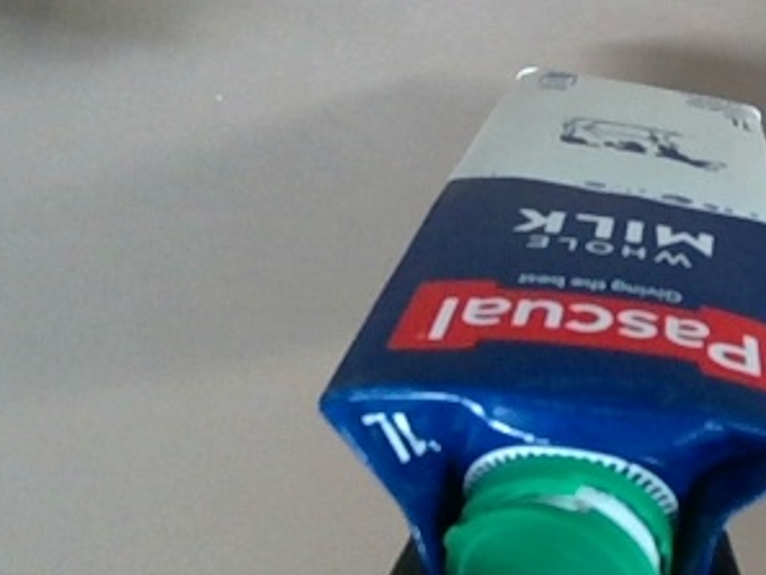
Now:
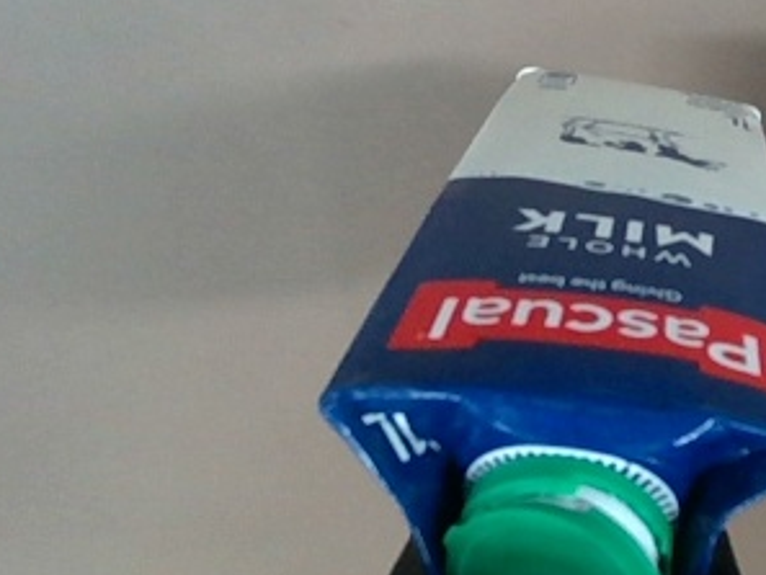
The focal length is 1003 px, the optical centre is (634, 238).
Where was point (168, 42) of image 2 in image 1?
out of view
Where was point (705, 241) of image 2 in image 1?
moved
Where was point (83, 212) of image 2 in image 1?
hidden
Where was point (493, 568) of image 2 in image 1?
moved
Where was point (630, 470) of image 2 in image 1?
moved
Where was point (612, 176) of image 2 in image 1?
moved
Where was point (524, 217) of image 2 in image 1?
moved
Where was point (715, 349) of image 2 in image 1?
moved
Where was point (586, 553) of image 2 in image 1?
moved
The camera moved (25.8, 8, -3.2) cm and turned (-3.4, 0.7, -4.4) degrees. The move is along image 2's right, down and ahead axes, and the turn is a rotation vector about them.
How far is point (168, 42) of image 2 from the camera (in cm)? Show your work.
In image 1: out of view, so can't triangulate
Estimated depth ≈ 43.7 cm
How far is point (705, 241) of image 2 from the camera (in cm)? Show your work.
In image 1: it moved, so can't triangulate
Estimated depth ≈ 15.9 cm
